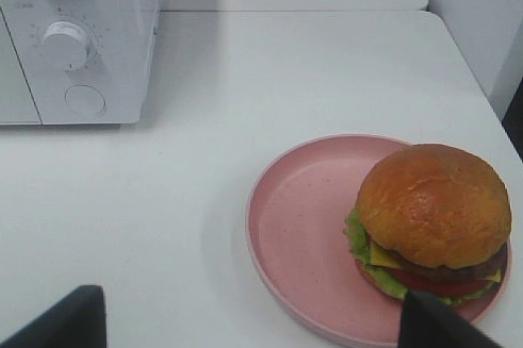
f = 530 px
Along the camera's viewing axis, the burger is 13 in out.
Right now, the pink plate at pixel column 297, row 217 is 13 in from the gripper tips.
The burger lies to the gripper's right.
